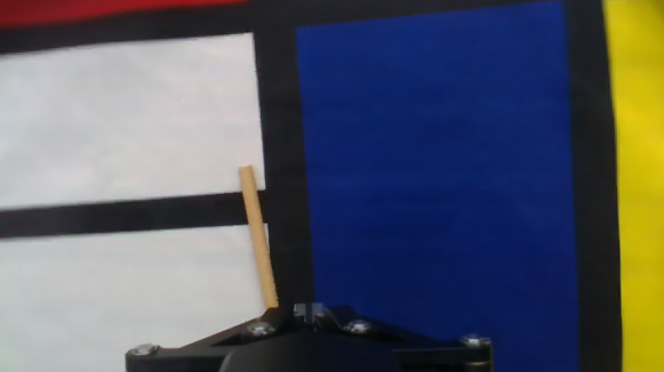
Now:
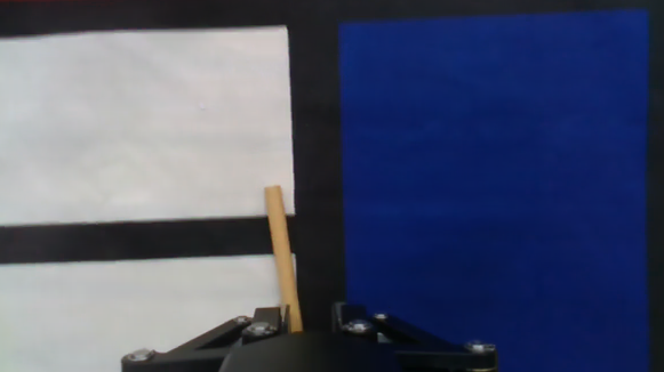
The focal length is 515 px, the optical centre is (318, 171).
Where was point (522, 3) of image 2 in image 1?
[448, 4]
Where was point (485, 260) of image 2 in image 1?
[427, 223]
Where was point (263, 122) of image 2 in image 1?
[235, 113]
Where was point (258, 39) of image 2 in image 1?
[228, 44]
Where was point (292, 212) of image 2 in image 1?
[262, 188]
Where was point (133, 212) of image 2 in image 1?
[129, 194]
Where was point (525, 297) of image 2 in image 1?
[463, 253]
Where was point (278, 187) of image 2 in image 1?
[250, 167]
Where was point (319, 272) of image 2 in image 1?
[287, 238]
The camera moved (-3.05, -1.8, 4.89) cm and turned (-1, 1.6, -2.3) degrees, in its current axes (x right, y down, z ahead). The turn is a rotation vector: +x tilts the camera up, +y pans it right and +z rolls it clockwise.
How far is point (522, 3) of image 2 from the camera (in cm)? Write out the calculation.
In image 1: (448, 4)
Lens distortion: small
With the camera's turn undone = (448, 4) rotated by (1, -1.6, 2.3) degrees = (440, 0)
Parallax in x = 440 - 522 = -82 px
Pixels from centre = 440 - 318 = 122 px
Depth = (focal length * move right - pixels from centre * move ahead) / parallax = (515 * (-3.05) - 122 * 4.89) / (-82) = (-1570.75 - 596.58) / (-82) = -2167.33 / (-82) = 26.4 cm
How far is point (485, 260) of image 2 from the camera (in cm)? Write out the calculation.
In image 1: (427, 223)
Lens distortion: small
With the camera's turn undone = (427, 223) rotated by (1, -1.6, 2.3) degrees = (410, 218)
Parallax in x = 410 - 485 = -75 px
Pixels from centre = 410 - 318 = 92 px
Depth = (focal length * move right - pixels from centre * move ahead) / parallax = (515 * (-3.05) - 92 * 4.89) / (-75) = (-1570.75 - 449.88) / (-75) = -2020.63 / (-75) = 26.9 cm
